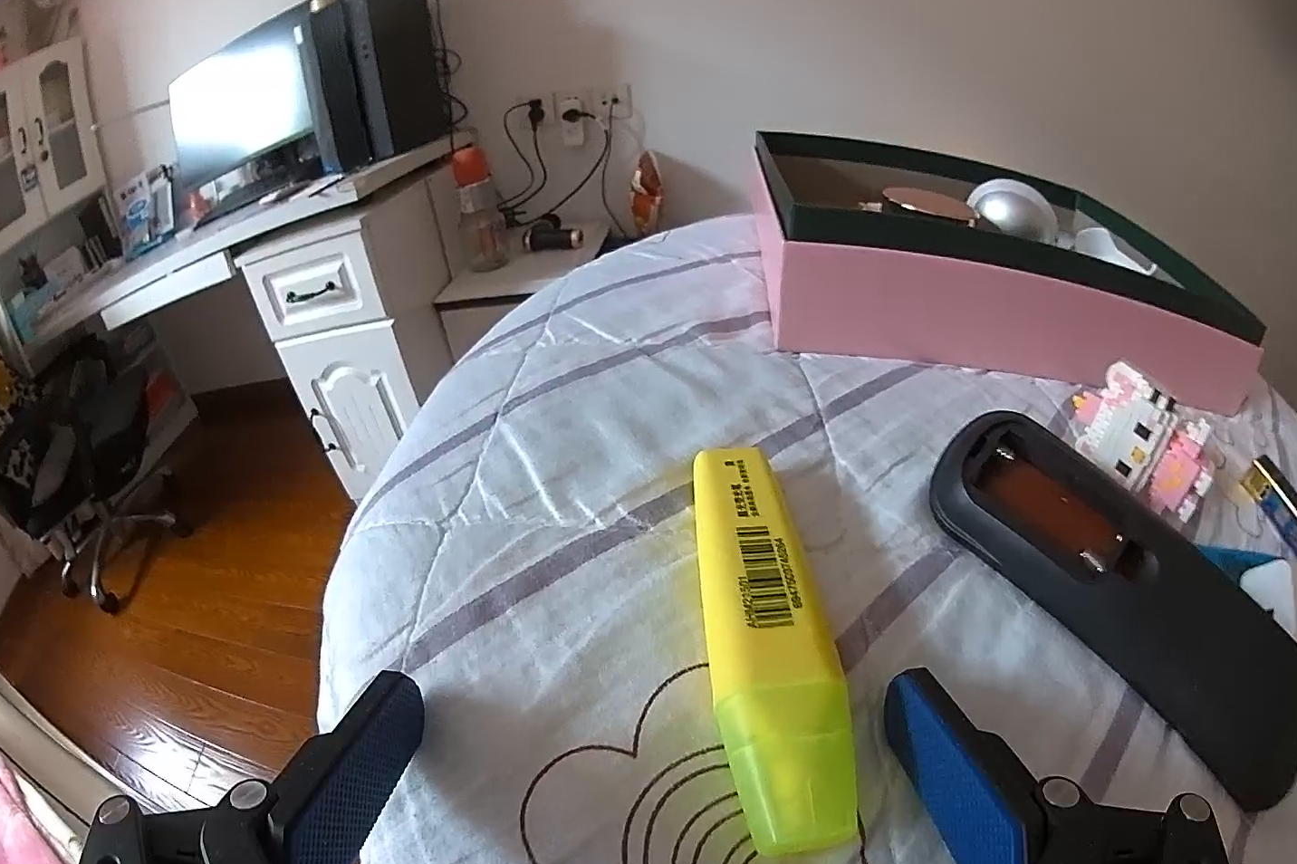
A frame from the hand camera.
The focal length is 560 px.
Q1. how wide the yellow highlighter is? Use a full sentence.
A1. The yellow highlighter has a width of 2.4 cm.

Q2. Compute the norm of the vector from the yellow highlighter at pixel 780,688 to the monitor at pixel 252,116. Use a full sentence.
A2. distance from the yellow highlighter at pixel 780,688 to the monitor at pixel 252,116 is roughly 154.1 cm

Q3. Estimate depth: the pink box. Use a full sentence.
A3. The distance between the lens and the pink box is 18.5 cm.

